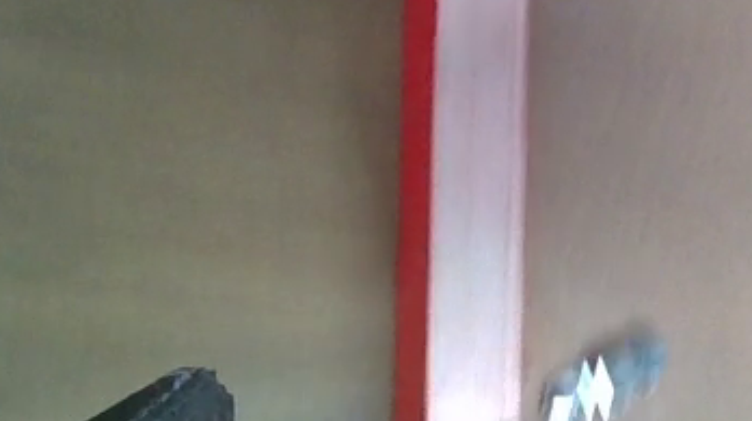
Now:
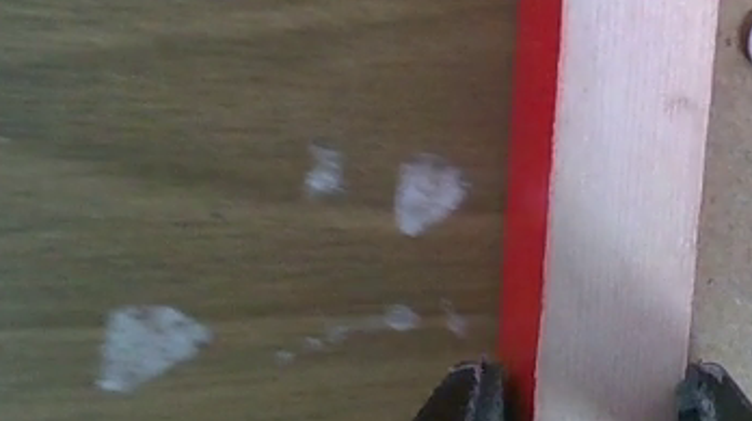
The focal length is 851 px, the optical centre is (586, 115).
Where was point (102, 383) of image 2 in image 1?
out of view
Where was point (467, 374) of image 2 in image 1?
on the gripper
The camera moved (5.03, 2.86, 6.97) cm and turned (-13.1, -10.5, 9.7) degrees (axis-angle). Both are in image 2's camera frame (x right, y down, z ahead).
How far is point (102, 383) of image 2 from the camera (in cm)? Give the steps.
Same point in image 1: out of view, so can't triangulate
Depth ~ 9.1 cm
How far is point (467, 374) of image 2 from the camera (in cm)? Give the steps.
Same point in image 1: it moves with the camera, so can't triangulate
Depth ~ 9.1 cm
